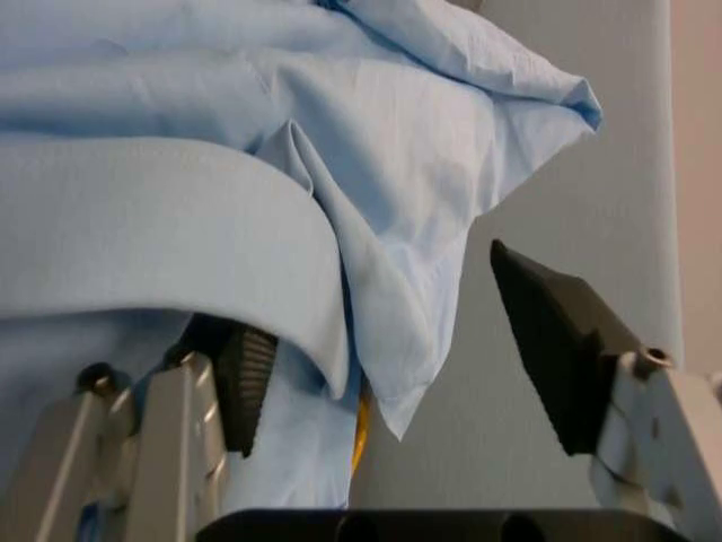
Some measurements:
Please tell me the depth of the point at x=539, y=457 as seen from the camera. about 44.4 centimetres
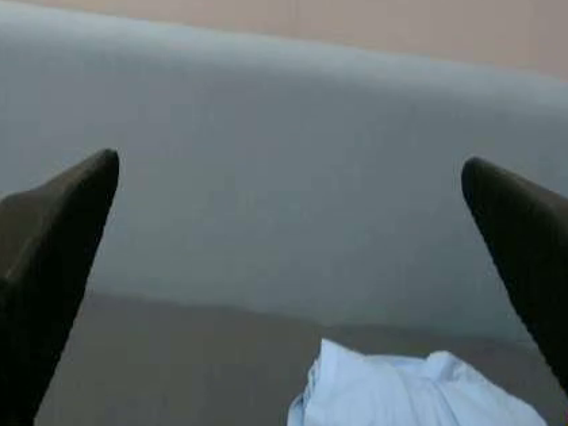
Please tell me the depth of the garment at x=413, y=411 as seen from the camera. about 49.4 centimetres
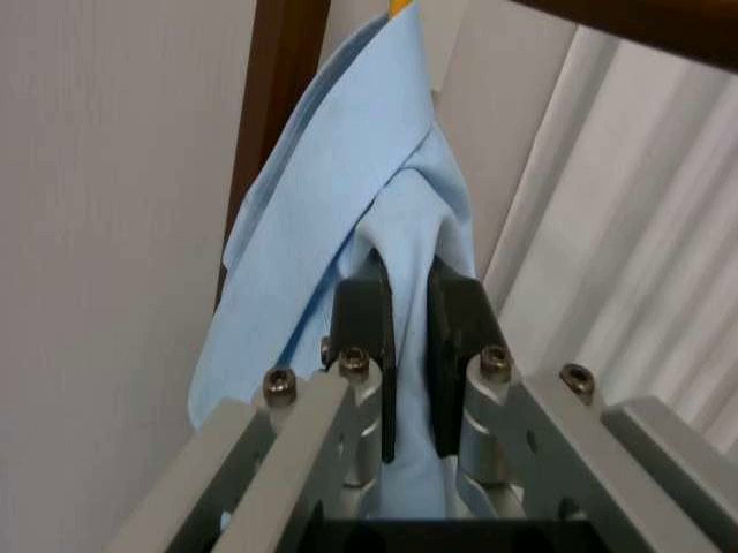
Please tell me the depth of the point at x=95, y=377 as seen from the camera. about 38.1 centimetres
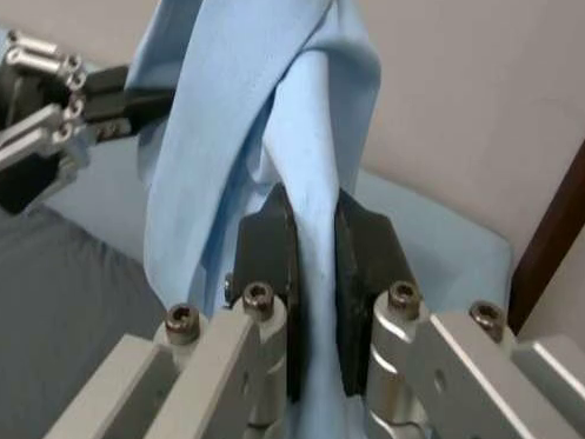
Please tell me the depth of the point at x=524, y=120 as seen from the camera. about 62.2 centimetres
